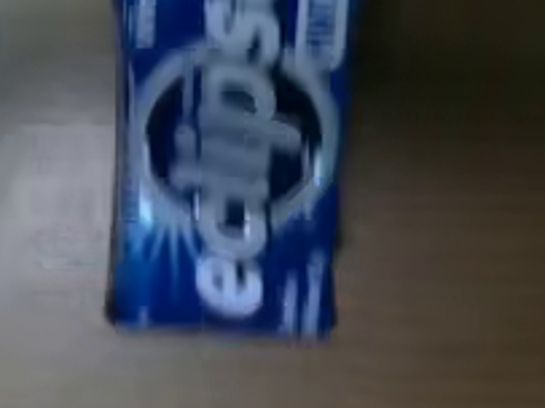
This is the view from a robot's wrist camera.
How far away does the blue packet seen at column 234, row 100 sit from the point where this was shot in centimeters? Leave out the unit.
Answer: 12.7
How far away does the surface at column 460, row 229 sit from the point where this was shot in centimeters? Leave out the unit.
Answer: 16.3
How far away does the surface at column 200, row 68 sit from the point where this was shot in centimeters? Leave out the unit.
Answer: 12.4
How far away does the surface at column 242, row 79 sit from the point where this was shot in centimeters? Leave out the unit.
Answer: 12.5
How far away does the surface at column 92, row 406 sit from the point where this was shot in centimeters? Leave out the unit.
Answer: 17.4
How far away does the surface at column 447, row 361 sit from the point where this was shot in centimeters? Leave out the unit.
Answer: 17.5
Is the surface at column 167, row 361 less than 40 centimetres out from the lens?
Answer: yes
